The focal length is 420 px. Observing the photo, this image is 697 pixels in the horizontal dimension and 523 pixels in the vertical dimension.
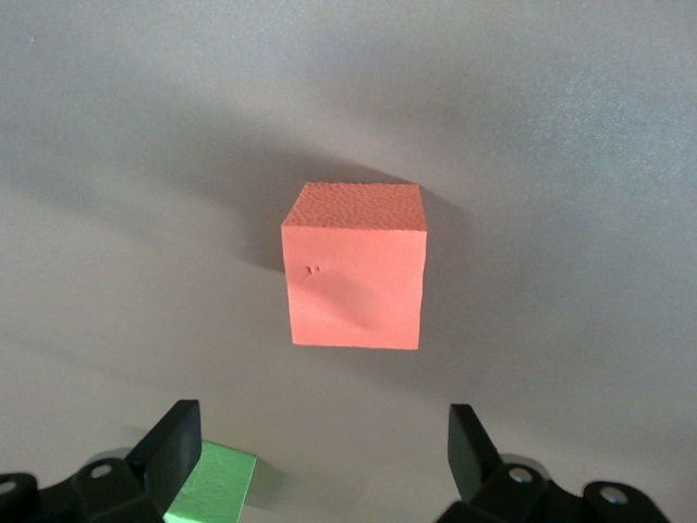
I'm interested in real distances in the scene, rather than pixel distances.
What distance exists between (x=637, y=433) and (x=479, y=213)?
0.219 metres

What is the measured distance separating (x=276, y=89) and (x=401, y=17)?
2.58 inches

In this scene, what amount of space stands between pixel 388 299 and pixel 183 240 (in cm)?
13.2

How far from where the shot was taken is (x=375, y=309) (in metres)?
0.191

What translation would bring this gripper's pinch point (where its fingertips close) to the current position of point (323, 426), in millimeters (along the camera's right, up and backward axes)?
(-11, -59, -155)

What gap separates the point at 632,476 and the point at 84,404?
1.412 ft

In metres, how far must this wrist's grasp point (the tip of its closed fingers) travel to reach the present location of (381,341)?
0.050

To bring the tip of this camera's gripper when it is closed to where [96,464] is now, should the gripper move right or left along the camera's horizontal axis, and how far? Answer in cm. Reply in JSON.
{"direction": "left", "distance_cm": 5.4}

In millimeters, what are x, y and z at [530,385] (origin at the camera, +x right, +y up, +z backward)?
(122, -81, -287)

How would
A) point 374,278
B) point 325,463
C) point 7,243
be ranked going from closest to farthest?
point 374,278, point 7,243, point 325,463

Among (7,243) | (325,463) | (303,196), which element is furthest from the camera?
(325,463)

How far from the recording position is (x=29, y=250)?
254 millimetres

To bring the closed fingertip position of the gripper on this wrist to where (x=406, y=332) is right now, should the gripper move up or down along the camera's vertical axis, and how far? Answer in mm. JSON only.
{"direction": "up", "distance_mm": 31}

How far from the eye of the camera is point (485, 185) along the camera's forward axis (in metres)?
0.220

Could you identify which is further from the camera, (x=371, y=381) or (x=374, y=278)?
(x=371, y=381)

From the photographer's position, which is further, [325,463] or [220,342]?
[325,463]

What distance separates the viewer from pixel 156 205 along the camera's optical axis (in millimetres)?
235

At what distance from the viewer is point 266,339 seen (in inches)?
10.99

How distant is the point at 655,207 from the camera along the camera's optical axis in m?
0.220

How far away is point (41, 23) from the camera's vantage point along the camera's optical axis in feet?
0.632

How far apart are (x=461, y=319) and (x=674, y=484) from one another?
242 millimetres

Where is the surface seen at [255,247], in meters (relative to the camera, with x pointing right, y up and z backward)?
(-0.056, 0.011, -0.246)

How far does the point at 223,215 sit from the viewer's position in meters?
0.236

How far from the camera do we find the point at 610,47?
7.29 inches

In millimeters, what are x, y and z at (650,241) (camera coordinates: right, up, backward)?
(164, 14, -230)

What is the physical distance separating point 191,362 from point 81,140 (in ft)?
0.510

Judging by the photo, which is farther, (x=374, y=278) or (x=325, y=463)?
(x=325, y=463)
